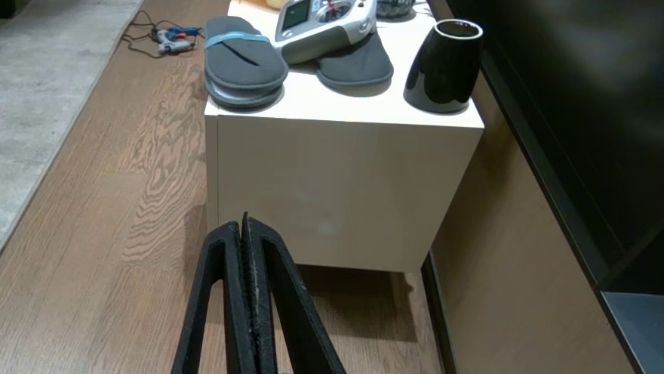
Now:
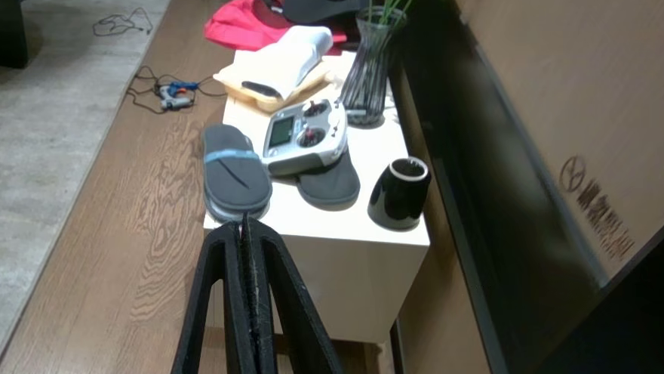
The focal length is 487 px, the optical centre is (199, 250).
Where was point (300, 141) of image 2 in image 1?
[320, 18]
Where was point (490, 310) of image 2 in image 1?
[567, 196]
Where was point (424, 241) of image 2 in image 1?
[477, 124]
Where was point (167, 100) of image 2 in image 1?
[165, 44]
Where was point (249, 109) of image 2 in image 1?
[257, 7]
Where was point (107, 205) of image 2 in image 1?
[98, 145]
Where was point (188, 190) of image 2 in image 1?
[188, 130]
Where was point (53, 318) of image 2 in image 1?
[34, 259]
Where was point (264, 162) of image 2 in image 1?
[277, 46]
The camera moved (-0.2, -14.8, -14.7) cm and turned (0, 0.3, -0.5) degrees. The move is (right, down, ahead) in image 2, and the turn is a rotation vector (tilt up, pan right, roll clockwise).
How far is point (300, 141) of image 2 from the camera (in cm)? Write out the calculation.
Match in image 1: (320, 18)
Lens distortion: small
Corrected for the turn = (320, 18) rotated by (0, -0.3, 0.5) degrees = (319, 19)
Parallax in y = 19 - 141 = -122 px
Pixels from centre = 19 - 250 = -231 px
Depth = (focal length * move down - pixels from centre * move ahead) / parallax = (487 * (-14.8) - (-231) * (-14.7)) / (-122) = (-7207.6 - 3395.7) / (-122) = -10603.3 / (-122) = 86.9 cm
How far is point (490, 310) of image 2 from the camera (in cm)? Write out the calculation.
Match in image 1: (567, 196)
Lens distortion: too large to triangulate
Depth ~ 70.7 cm
